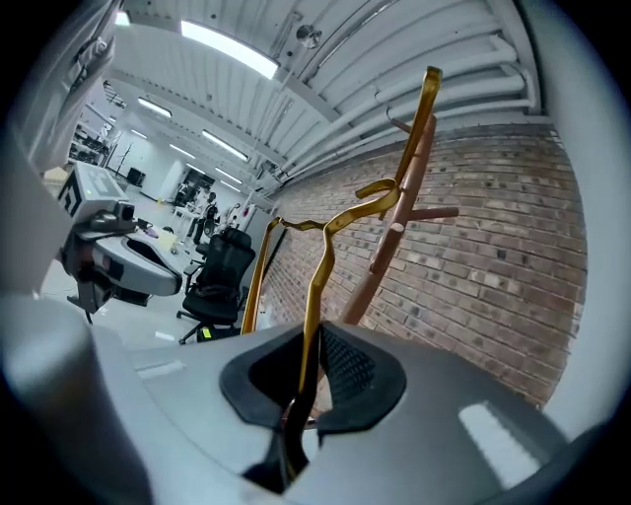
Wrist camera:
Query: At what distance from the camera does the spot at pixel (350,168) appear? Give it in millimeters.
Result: Roughly 1456 mm.
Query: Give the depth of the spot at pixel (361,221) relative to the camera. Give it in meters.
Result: Roughly 1.039 m.
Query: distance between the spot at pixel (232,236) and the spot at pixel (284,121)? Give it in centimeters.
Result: Roughly 183.7 cm.
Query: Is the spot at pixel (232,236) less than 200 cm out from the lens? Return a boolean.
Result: True
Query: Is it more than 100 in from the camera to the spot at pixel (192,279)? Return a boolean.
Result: False
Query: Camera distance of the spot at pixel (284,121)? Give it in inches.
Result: Roughly 70.2 in.
